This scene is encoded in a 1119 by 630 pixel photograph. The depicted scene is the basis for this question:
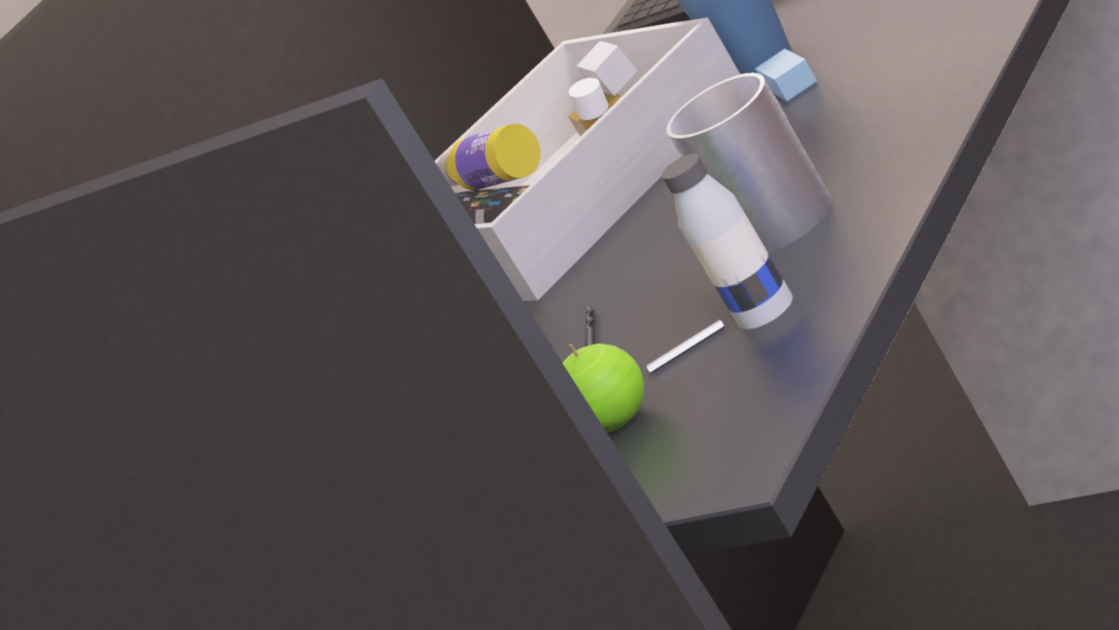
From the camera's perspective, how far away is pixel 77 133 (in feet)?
8.059

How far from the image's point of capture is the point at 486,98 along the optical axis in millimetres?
2951

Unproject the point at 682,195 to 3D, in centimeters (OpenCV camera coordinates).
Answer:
(8.7, -8.4, 187.1)

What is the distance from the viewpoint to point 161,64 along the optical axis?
2.560 metres

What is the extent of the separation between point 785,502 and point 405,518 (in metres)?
0.247

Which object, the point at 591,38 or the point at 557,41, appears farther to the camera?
the point at 557,41

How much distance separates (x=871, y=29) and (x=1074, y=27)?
54.6 cm

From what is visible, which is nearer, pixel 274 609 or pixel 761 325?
pixel 274 609

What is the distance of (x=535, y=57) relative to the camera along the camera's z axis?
3038 mm

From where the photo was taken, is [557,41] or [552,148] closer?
[552,148]

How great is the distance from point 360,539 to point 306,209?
0.254 m

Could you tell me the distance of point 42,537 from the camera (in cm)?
179.6

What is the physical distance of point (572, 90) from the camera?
230.9 centimetres

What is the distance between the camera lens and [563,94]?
2.433 meters

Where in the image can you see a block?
(786, 74)

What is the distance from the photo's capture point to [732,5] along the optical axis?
2283 millimetres

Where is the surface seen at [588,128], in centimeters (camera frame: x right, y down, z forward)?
(2.5, -16.3, 231.5)

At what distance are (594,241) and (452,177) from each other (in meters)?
0.163
